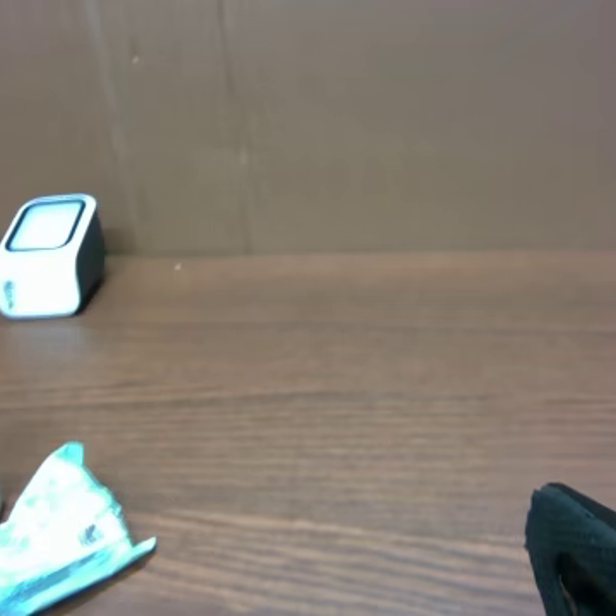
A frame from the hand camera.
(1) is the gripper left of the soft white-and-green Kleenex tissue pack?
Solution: no
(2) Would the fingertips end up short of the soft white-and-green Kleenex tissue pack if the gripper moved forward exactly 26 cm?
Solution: no
